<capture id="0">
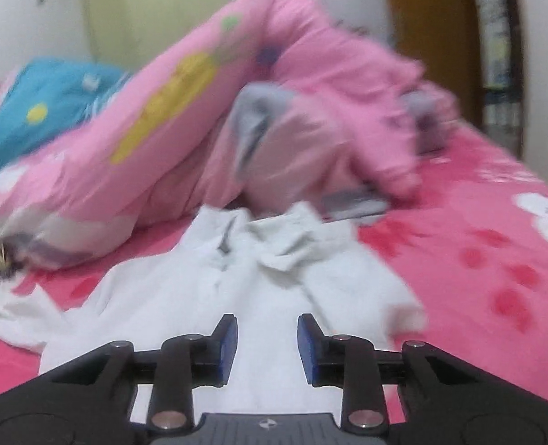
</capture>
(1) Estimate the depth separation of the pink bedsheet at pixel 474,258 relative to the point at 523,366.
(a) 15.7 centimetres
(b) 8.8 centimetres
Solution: (a) 15.7 centimetres
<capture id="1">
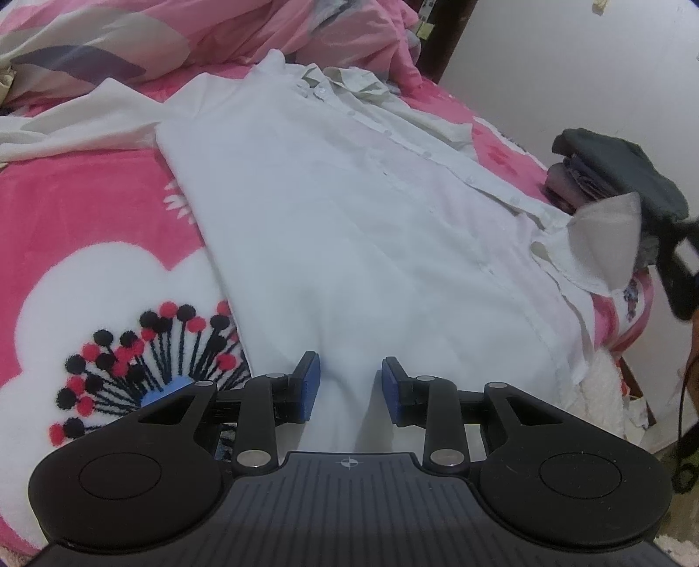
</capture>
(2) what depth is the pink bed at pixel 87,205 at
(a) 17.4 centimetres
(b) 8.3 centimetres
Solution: (a) 17.4 centimetres
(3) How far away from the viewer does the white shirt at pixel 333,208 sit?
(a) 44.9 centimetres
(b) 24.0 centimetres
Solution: (b) 24.0 centimetres
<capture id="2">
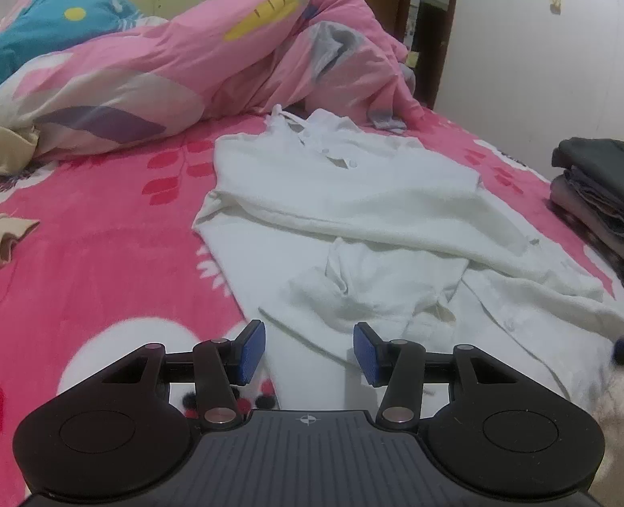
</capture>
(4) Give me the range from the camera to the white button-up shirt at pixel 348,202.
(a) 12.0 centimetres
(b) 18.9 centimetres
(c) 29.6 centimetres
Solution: (c) 29.6 centimetres
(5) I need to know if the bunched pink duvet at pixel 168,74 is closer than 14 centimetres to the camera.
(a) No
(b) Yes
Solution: (a) No
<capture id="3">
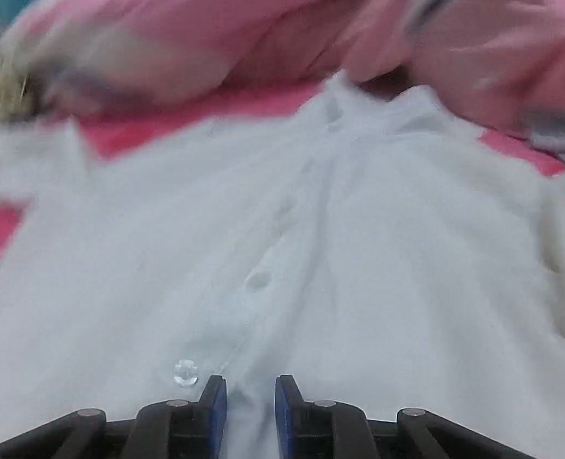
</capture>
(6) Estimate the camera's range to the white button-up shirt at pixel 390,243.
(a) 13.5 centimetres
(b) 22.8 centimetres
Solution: (b) 22.8 centimetres
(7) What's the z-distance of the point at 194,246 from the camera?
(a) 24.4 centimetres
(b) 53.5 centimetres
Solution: (a) 24.4 centimetres
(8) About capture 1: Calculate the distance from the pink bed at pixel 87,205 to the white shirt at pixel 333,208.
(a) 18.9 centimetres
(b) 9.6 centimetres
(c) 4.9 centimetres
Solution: (a) 18.9 centimetres
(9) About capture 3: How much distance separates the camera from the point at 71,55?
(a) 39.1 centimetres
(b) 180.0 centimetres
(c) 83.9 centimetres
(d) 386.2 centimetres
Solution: (a) 39.1 centimetres
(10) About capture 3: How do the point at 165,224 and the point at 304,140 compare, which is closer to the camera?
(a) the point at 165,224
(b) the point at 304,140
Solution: (a) the point at 165,224
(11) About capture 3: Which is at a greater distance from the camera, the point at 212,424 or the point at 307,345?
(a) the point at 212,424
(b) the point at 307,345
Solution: (b) the point at 307,345
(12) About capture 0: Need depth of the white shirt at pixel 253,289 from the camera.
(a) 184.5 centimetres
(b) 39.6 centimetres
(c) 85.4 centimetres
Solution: (b) 39.6 centimetres
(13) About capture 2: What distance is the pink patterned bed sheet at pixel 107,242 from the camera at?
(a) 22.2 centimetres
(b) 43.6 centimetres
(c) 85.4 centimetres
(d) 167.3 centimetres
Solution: (a) 22.2 centimetres
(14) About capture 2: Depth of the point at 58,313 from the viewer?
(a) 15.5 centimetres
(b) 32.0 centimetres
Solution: (a) 15.5 centimetres
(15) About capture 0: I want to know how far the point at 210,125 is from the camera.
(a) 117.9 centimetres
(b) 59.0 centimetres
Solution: (b) 59.0 centimetres
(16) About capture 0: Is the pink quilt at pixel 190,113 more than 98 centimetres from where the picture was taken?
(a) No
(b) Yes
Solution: (a) No
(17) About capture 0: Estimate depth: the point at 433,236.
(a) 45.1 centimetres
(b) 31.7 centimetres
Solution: (a) 45.1 centimetres
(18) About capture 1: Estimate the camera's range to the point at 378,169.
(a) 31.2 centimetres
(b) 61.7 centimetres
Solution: (a) 31.2 centimetres
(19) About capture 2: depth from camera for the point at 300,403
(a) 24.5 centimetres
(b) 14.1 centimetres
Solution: (b) 14.1 centimetres
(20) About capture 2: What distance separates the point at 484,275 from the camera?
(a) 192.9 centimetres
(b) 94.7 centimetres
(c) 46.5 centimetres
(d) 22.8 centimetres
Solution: (d) 22.8 centimetres
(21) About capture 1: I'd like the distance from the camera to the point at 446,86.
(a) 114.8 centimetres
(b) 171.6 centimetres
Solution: (b) 171.6 centimetres
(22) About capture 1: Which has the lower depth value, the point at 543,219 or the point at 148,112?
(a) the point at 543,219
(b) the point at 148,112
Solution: (b) the point at 148,112
